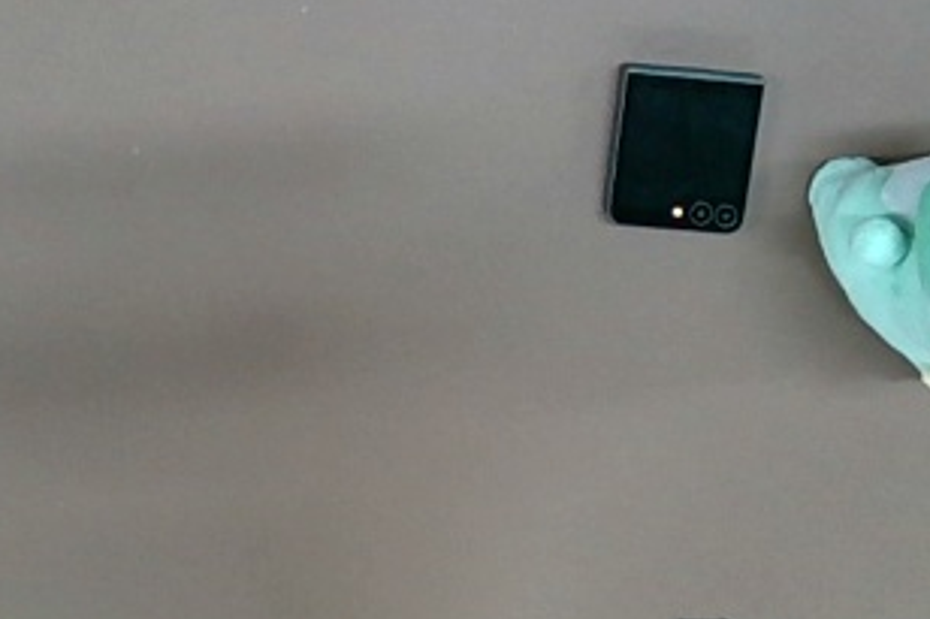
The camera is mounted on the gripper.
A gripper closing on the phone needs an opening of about 3 inches.
